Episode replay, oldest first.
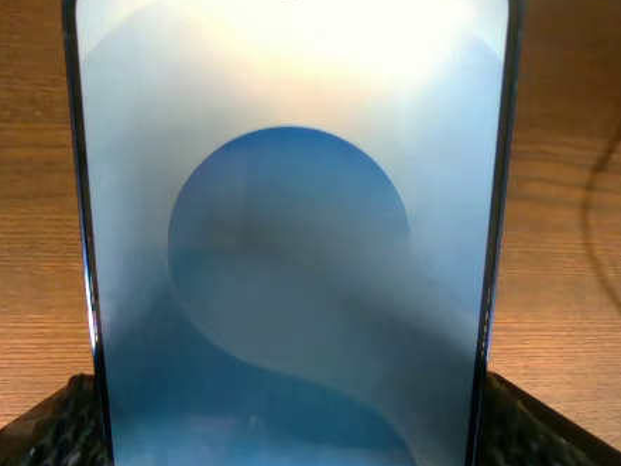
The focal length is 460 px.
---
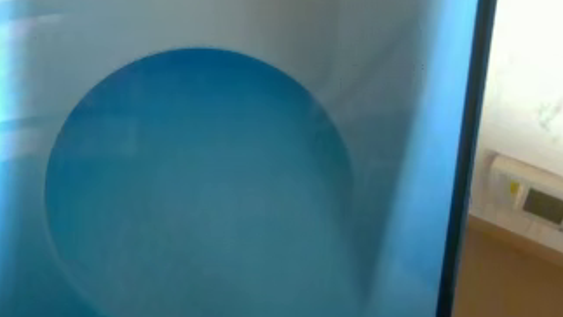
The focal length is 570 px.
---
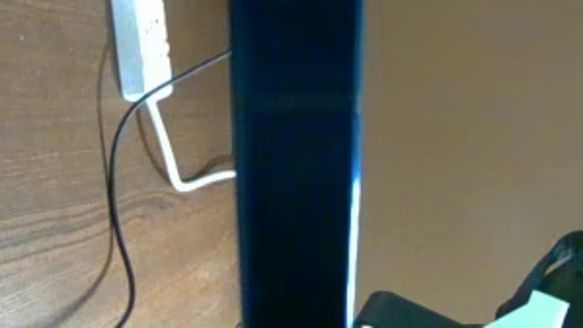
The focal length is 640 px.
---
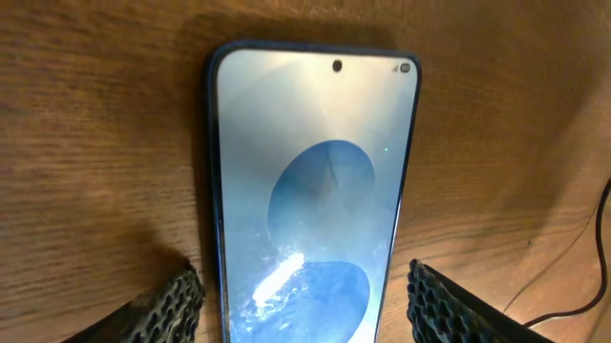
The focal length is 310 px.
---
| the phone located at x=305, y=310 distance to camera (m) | 0.118 |
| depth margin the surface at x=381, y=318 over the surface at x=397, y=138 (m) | 0.051 |
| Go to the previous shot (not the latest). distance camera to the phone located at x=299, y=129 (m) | 0.056 |
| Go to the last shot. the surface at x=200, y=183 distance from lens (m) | 0.090 |
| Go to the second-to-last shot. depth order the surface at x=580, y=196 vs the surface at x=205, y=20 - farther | surface at x=580, y=196 |
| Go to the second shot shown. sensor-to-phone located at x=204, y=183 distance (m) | 0.078 |
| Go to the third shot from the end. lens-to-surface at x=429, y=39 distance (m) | 0.080 |
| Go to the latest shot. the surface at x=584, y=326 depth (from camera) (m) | 0.582 |
